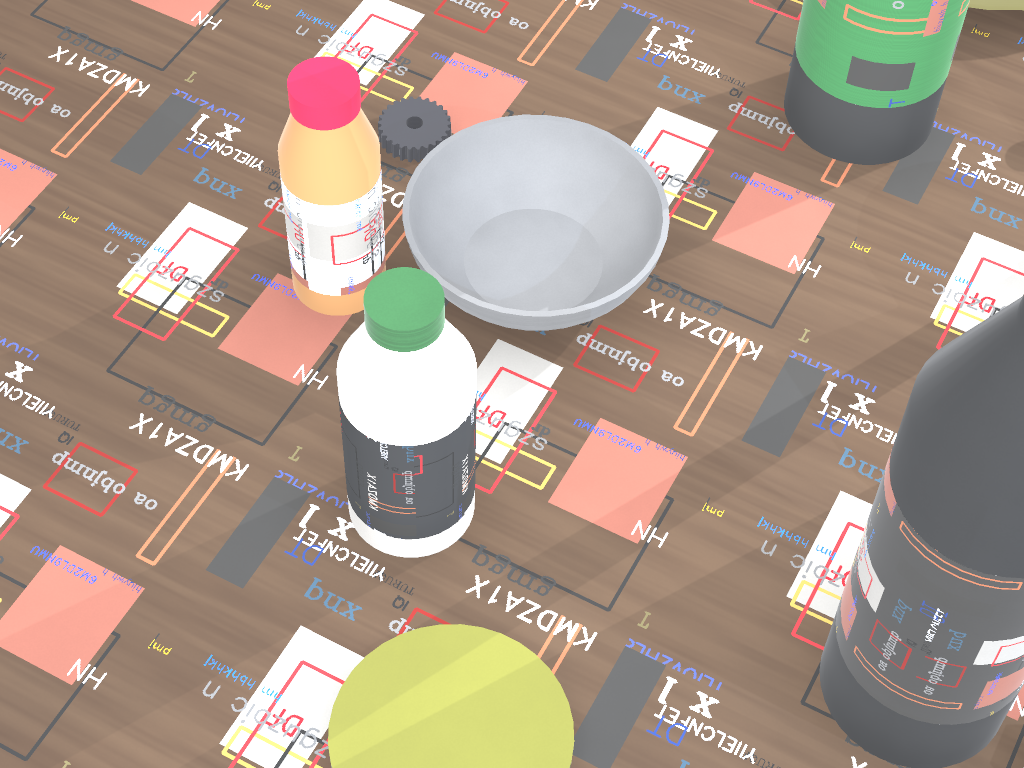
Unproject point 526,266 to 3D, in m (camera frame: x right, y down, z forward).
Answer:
(0.007, -0.055, 0.869)

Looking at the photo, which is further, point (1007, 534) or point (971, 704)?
point (971, 704)

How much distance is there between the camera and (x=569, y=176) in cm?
88.7

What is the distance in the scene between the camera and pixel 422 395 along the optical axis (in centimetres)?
69.5

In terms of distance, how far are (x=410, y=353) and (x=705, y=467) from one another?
0.180 metres

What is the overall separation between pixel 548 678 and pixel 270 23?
405mm

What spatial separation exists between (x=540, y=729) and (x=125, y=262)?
307 millimetres

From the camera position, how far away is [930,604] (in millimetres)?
635

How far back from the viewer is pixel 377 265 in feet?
2.761

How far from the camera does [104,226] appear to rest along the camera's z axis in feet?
2.894

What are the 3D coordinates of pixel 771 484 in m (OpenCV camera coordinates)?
(0.113, 0.044, 0.805)

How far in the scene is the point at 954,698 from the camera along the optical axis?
26.69 inches

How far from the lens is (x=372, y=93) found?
3.078 feet

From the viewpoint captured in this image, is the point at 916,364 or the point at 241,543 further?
the point at 916,364

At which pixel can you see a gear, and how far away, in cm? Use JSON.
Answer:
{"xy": [413, 128], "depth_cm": 92.4}

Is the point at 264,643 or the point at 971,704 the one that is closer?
the point at 971,704

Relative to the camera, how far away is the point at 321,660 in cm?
75.0

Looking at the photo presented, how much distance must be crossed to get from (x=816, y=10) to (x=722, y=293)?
14.0 centimetres

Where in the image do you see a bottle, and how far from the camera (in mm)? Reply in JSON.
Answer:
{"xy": [408, 418], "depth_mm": 698}
